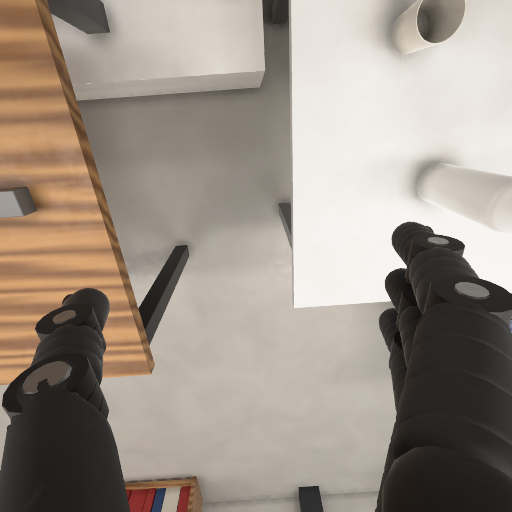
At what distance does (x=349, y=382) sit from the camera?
73.11 inches

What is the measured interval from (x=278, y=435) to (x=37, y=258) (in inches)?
81.67

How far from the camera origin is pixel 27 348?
2.368 ft

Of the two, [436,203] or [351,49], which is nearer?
[351,49]

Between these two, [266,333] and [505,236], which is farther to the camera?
[266,333]

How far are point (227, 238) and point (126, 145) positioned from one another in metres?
0.60

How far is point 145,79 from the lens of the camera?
30.93 inches

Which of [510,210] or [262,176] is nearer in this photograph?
[510,210]

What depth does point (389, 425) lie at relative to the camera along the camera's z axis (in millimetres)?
2059

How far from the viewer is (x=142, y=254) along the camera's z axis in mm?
1424

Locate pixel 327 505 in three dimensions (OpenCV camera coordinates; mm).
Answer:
(606, 2115, 2369)

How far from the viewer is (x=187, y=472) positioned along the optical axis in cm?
224.0

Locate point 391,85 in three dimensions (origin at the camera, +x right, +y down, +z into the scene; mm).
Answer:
(248, -312, 511)

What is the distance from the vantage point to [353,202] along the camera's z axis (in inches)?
23.71

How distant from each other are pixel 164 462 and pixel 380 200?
2534 mm

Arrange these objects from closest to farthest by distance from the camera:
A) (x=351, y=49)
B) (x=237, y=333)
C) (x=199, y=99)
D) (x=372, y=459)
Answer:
(x=351, y=49) < (x=199, y=99) < (x=237, y=333) < (x=372, y=459)

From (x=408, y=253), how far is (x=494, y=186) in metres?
0.44

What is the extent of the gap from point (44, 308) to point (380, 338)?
1.68m

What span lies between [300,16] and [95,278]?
2.150 ft

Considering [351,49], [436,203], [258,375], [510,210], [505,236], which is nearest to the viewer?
[510,210]

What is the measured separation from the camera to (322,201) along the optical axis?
0.60 m

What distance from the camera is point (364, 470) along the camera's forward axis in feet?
7.54

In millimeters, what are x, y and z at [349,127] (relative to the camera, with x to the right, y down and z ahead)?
(180, -248, 539)
